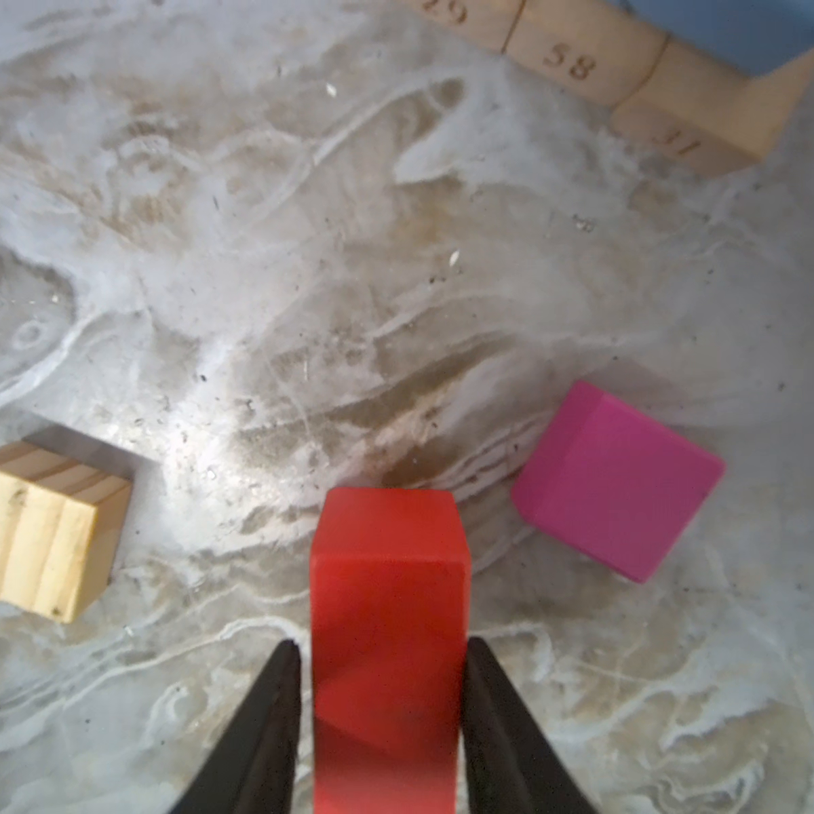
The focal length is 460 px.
If arms enter from the left and right edges of the photo and the nearer arm always does the grasp, should the right arm take the pale wood cube near (39, 536)?
Answer: no
To bring the pale wood cube near (39, 536) into the middle of the view after focusing on the magenta cube near (617, 479), should I tell the operator to pan right or left?
Answer: left
Seen from the camera, to align the gripper with the magenta cube near (617, 479), should I move the magenta cube near (617, 479) left or right?
Answer: left
